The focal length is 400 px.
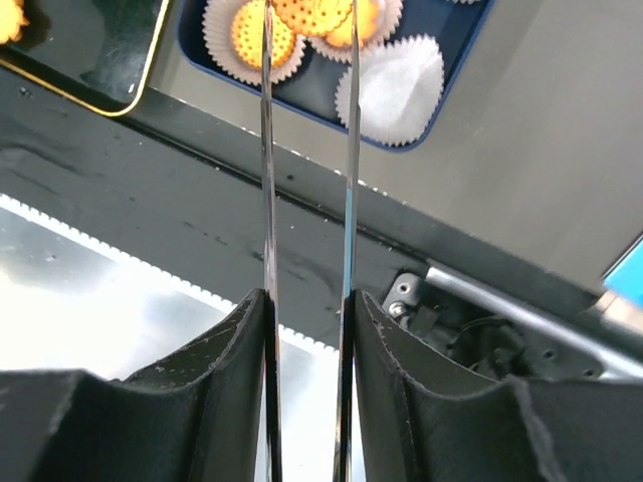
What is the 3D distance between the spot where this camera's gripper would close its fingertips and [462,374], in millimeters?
81

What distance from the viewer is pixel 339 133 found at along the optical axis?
321 millimetres

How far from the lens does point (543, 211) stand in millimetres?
314

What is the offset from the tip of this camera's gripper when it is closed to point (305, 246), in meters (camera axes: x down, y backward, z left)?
(-0.018, -0.204, 0.010)

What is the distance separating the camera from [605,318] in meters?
0.331

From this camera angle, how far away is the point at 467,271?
1.141 feet

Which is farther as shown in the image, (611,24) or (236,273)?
(236,273)

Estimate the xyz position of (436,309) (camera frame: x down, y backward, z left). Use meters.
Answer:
(0.057, -0.345, -0.101)

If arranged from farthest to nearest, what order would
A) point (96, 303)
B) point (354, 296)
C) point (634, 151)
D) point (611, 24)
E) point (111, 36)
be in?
point (96, 303) > point (111, 36) > point (634, 151) > point (611, 24) > point (354, 296)

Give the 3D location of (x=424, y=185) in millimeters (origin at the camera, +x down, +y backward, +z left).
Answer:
(-48, -323, -85)

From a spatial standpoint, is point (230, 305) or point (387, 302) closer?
point (387, 302)

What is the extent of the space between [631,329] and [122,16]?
49.6 cm

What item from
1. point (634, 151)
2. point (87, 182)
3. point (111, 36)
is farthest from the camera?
point (87, 182)

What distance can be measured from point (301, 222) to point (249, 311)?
0.238 metres

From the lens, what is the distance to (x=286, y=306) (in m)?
0.371

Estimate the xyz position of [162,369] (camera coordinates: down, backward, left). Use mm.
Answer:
(24, -75, 31)

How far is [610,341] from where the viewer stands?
0.343 metres

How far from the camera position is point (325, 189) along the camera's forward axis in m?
0.352

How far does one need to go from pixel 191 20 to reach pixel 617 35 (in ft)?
0.975

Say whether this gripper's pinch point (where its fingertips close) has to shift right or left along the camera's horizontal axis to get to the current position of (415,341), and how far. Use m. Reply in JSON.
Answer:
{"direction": "right", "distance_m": 0.026}

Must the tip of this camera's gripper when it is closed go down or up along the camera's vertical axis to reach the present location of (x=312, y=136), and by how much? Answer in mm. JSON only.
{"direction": "up", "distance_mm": 109}

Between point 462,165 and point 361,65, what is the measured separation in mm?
111

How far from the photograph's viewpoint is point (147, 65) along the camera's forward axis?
0.317 m

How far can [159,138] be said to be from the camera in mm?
353

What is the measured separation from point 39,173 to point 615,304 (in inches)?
20.75

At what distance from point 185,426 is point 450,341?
330 millimetres

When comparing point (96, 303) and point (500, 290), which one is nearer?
point (500, 290)
